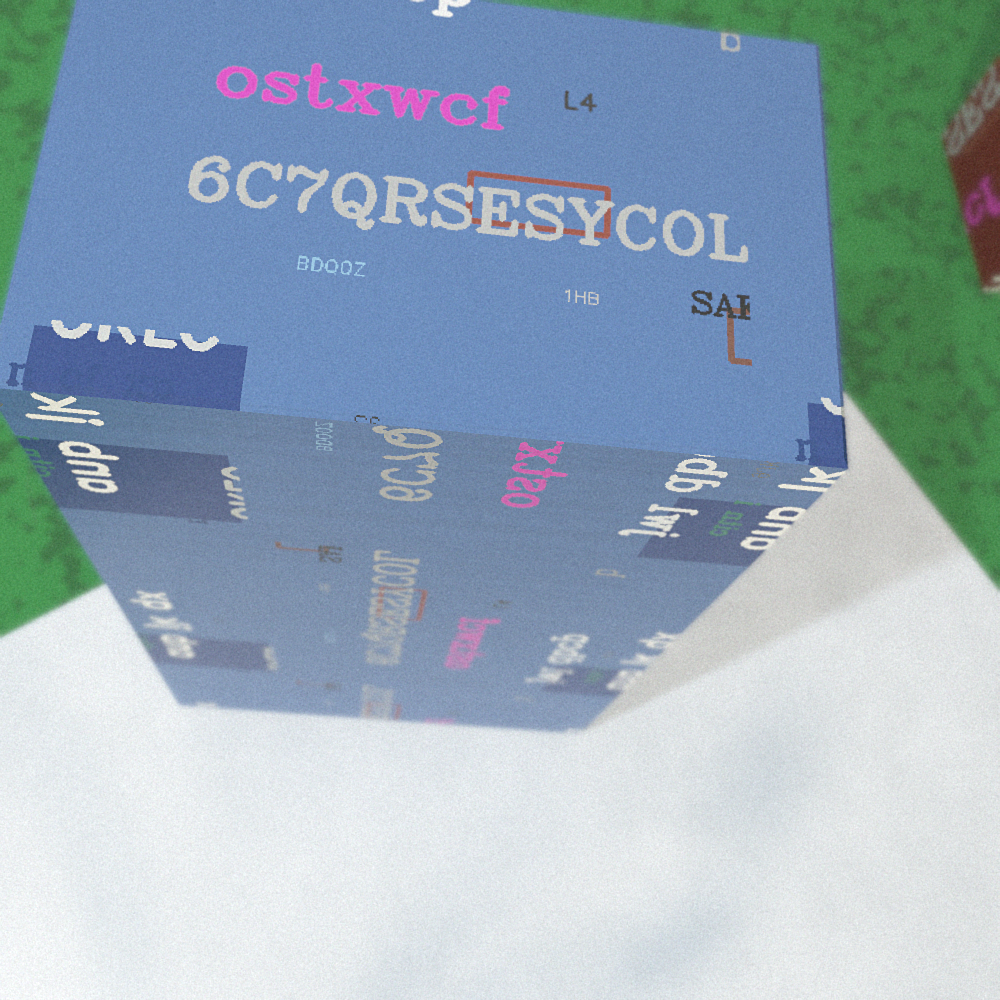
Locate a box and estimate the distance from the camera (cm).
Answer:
(423, 343), 13.1 cm

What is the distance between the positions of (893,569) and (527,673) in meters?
0.127

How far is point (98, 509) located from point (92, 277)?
0.124 feet

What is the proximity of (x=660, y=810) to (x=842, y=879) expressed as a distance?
0.149ft

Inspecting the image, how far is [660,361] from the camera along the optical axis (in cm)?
13.4

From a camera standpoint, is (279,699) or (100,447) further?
(279,699)

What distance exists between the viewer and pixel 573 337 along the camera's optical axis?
134 millimetres

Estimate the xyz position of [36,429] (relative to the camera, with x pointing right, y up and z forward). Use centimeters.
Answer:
(-5.2, 0.8, 13.3)

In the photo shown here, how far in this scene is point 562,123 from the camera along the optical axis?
145 mm

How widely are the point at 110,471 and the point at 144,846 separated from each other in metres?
0.145

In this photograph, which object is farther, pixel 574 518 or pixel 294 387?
pixel 574 518

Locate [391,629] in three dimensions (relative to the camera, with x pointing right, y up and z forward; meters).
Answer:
(-0.019, -0.022, 0.204)

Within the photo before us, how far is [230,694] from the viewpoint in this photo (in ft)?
0.847

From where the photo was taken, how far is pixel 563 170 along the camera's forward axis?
0.142 meters

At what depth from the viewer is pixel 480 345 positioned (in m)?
0.132

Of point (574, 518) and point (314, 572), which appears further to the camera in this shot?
point (314, 572)

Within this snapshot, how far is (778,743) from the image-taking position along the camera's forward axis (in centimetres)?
28.8

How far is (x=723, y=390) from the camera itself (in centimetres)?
13.4
